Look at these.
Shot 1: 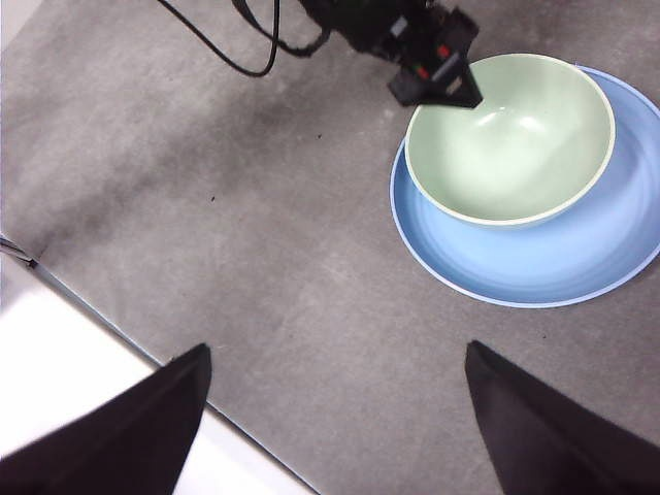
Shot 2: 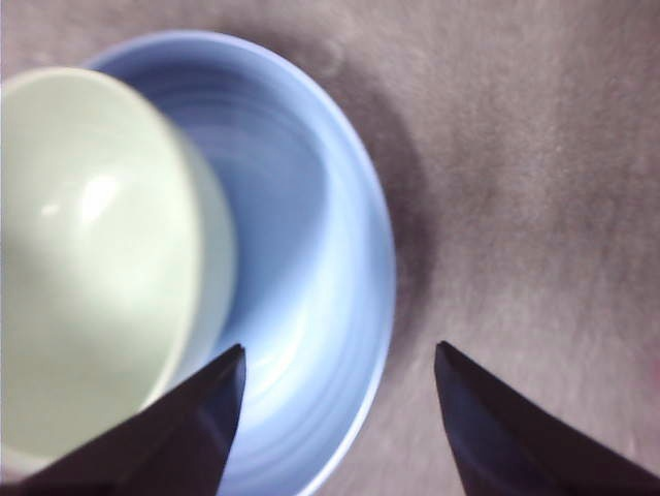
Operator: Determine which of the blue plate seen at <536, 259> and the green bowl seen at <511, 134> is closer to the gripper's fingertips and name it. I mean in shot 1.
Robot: blue plate
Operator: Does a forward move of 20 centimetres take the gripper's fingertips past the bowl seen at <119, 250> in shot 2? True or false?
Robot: true
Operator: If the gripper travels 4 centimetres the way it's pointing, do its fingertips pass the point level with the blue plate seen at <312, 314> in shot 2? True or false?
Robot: false
